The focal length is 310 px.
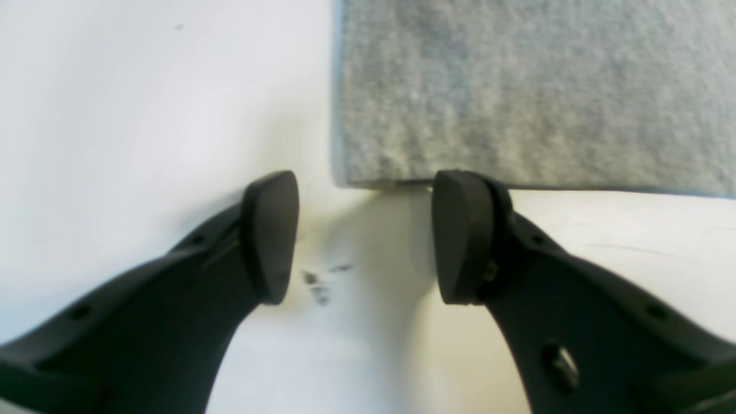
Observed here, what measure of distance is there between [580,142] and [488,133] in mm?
37

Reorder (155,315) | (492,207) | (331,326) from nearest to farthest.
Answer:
(155,315)
(492,207)
(331,326)

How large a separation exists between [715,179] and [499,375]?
115 mm

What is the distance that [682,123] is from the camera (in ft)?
0.41

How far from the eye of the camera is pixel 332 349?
0.11 metres

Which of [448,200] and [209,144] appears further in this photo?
[209,144]

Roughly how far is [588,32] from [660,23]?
33mm

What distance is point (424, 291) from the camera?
0.375 ft

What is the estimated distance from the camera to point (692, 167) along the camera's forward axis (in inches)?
4.79

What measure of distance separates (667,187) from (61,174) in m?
0.23

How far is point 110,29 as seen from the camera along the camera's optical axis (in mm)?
128

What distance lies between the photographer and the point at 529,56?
127 millimetres

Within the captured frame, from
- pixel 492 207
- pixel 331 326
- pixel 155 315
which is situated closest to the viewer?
pixel 155 315

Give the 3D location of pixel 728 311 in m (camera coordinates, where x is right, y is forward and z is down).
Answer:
(0.134, 0.115, 0.038)

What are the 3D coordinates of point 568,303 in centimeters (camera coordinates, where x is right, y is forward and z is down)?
(3.9, 6.3, 1.9)

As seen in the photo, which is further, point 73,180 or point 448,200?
point 73,180

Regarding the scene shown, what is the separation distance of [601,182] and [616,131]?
2.3 centimetres

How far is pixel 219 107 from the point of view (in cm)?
12.3

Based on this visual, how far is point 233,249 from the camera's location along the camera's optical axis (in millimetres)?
75

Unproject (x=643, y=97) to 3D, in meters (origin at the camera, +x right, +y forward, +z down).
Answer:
(0.110, 0.126, -0.046)

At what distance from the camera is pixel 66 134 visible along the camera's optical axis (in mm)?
121

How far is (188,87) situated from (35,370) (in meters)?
0.11
